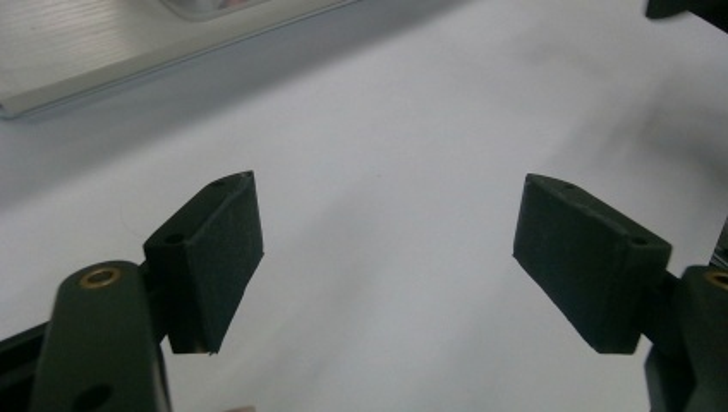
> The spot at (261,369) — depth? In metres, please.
Somewhere near 0.148 metres.
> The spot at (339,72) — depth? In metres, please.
Somewhere near 0.248 metres.
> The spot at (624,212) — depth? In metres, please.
Somewhere near 0.247 metres.
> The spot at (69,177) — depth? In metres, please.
Somewhere near 0.170 metres.
